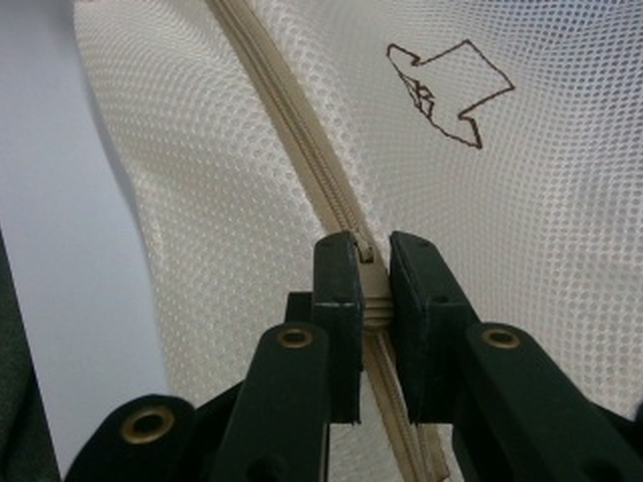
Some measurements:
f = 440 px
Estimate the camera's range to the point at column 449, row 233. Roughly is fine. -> 6 inches
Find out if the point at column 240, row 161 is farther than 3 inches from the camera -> yes
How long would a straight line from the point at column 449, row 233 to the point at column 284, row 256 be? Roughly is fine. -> 3 inches
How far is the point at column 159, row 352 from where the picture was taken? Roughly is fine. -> 6 inches
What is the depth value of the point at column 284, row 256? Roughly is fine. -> 5 inches
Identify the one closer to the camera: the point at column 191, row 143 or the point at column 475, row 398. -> the point at column 475, row 398
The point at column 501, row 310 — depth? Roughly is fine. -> 6 inches
